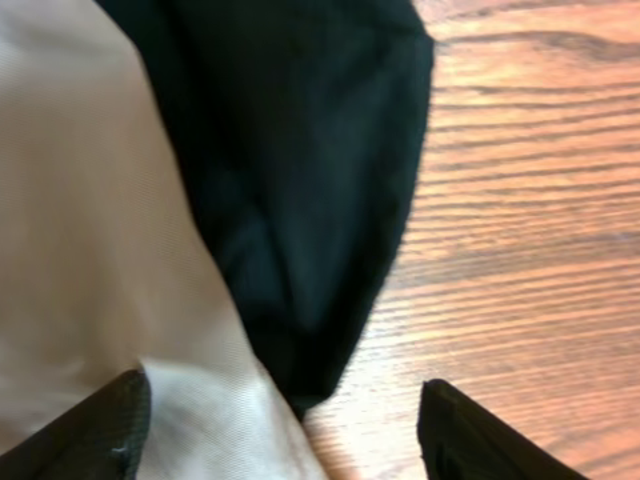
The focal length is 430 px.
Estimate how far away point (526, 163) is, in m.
0.138
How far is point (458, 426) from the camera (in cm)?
7.6
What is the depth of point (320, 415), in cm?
16.6
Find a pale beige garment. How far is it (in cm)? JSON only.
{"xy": [42, 286], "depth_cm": 13.0}
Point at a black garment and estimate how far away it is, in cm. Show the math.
Position in the image: (291, 78)
Endpoints: (193, 209), (427, 106)
Span in pixels = sqrt((427 - 193)**2 + (209 - 106)**2) = 256 px
Actual span ~ 7.6 cm
Distance from the camera = focal length * actual span / span in pixels = 430 * 7.6 / 256 = 12.8 cm
